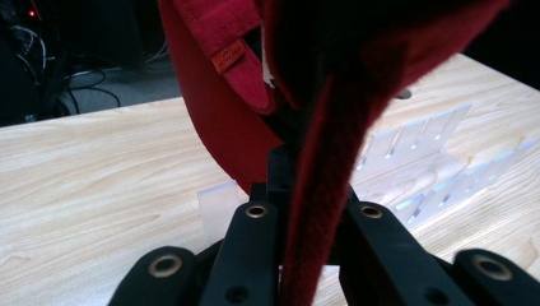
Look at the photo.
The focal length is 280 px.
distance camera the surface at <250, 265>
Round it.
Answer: 6 cm.
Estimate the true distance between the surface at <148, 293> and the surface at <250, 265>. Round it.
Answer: 2 cm.
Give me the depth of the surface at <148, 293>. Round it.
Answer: 5 cm.
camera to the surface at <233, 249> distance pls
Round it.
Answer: 6 cm.
